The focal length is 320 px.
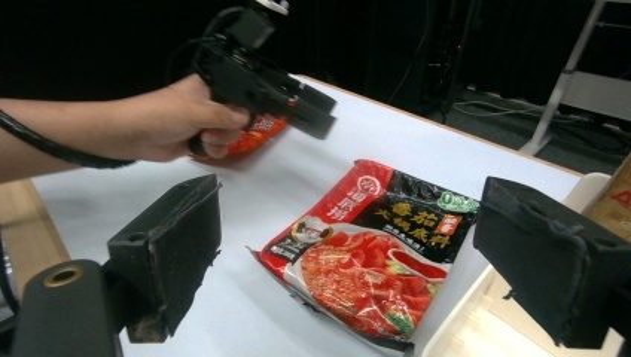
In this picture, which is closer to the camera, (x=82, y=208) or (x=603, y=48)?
(x=82, y=208)

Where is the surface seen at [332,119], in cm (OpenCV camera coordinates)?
(1.5, -5.0, 27.7)

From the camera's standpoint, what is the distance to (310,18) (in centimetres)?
153.8

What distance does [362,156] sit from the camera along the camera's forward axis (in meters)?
0.46

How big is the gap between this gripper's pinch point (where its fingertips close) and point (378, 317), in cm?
15.4

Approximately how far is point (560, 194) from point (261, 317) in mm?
371

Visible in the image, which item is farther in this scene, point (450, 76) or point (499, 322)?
point (450, 76)

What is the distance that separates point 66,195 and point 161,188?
11.5 centimetres

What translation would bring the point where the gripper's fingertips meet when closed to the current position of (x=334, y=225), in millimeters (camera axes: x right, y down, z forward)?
(10, 40, 204)

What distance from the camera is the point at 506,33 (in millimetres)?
1868

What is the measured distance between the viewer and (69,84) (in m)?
1.00

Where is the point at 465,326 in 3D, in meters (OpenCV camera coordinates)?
(0.117, 0.116, 0.250)

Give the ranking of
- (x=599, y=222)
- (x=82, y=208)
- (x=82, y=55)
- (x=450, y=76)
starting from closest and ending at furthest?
(x=599, y=222), (x=82, y=208), (x=82, y=55), (x=450, y=76)

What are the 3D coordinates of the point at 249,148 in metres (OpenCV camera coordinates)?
(-0.092, -0.042, 0.454)

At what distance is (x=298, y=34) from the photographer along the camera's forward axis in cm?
160.8

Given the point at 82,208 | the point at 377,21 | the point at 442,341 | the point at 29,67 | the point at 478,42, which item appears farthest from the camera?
the point at 478,42

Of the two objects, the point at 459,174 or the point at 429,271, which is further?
the point at 459,174

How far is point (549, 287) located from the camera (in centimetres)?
7.0

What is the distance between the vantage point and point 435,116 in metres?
1.87

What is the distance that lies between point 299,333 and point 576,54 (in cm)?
164.6

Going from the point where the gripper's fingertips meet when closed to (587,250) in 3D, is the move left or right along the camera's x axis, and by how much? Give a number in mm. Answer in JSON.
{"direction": "right", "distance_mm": 43}

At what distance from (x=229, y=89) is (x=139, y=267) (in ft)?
0.76

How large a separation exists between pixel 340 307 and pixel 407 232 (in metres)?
0.11

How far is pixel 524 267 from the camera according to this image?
0.08 meters

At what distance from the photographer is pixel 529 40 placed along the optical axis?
1811mm

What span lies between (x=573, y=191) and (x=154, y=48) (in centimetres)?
128.1

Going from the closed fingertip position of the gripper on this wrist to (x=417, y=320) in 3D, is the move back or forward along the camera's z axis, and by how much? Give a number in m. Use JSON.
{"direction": "forward", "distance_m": 0.123}
